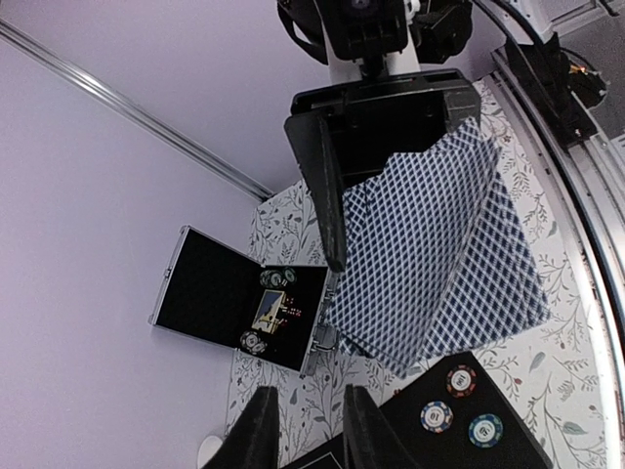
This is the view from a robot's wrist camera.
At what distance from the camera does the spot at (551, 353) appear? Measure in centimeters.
31.0 cm
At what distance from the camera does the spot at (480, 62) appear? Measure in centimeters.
57.5 cm
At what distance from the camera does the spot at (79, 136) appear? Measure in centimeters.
61.7 cm
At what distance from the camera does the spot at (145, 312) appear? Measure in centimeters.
62.0 cm
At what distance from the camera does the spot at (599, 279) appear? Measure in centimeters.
30.9 cm
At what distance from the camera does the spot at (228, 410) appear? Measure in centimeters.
66.1 cm
